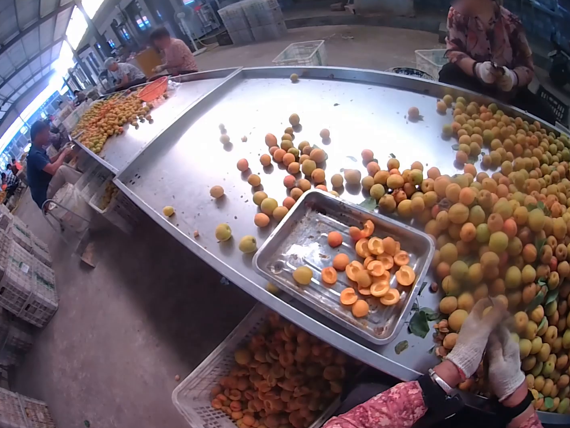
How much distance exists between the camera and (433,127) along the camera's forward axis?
0.708 meters

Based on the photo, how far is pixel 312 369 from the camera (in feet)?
1.875

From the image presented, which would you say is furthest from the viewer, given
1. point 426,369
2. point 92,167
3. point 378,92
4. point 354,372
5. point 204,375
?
point 92,167

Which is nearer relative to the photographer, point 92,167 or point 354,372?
point 354,372

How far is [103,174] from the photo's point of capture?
154.6 cm

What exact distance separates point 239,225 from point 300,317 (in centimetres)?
33.7

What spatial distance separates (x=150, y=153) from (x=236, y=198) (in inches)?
25.35

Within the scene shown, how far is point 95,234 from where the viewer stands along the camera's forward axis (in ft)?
4.927

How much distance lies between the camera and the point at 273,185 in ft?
2.531

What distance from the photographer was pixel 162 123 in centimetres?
142.2

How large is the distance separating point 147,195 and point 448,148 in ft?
3.761

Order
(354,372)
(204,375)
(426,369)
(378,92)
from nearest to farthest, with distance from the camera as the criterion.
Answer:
(426,369) → (354,372) → (204,375) → (378,92)

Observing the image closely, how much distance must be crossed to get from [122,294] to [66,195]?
3.624 ft

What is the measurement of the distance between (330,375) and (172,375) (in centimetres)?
72.2

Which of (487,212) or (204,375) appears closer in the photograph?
(487,212)

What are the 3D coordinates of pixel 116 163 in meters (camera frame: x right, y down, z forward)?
(-0.994, -0.300, 1.200)

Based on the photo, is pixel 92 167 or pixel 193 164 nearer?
pixel 193 164

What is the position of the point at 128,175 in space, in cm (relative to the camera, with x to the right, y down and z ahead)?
(-76.0, -18.9, 102.2)

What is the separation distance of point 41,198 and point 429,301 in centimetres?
282.3

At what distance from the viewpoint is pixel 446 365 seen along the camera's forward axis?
10.39 inches

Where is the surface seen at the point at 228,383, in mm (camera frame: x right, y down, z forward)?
(-177, 575, 674)

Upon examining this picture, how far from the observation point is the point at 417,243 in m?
0.498

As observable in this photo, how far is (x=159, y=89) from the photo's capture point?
1.750m
